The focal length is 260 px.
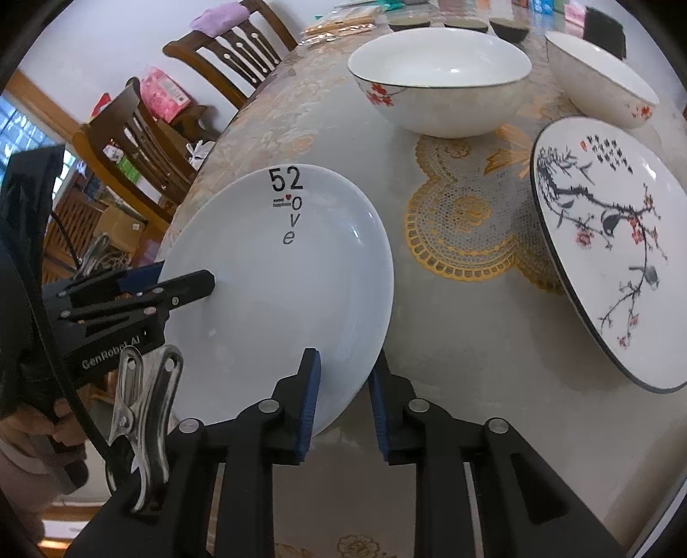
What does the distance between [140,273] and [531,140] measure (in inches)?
12.12

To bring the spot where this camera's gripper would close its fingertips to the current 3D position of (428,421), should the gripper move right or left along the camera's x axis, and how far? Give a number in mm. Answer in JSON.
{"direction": "right", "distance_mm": 24}

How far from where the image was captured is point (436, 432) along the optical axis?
64 mm

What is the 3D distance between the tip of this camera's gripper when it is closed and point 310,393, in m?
0.042

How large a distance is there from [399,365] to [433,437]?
0.206 feet

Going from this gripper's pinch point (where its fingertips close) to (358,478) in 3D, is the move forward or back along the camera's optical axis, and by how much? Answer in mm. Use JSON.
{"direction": "back", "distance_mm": 18}

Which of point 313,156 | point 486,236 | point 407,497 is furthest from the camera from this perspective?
point 313,156

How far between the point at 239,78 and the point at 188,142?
89.1 centimetres

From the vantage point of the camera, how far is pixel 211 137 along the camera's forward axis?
1239mm

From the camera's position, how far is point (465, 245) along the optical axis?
13.3 cm

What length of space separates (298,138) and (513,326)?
227 mm

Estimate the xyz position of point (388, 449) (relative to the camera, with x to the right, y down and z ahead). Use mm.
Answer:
(13, 46, 65)

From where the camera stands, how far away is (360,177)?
0.565ft

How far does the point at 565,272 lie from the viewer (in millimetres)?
80

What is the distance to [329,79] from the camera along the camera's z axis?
0.245 m

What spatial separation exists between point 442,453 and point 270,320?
122 mm

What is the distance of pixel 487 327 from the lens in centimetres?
11.6

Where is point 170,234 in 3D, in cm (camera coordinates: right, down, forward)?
(-18.9, -5.8, 23.8)

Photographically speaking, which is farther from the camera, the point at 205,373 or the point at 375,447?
the point at 205,373

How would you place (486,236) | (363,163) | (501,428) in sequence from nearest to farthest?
(501,428) < (486,236) < (363,163)

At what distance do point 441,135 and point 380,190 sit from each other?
0.056 metres

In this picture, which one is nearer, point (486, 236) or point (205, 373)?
point (486, 236)

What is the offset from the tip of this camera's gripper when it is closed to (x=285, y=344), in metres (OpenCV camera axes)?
(-0.035, -0.004, 0.016)

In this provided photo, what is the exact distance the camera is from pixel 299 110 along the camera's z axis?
234mm

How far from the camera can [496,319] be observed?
116 millimetres

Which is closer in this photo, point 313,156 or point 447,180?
point 447,180

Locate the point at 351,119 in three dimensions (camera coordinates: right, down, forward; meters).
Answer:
(0.006, -0.148, 0.199)
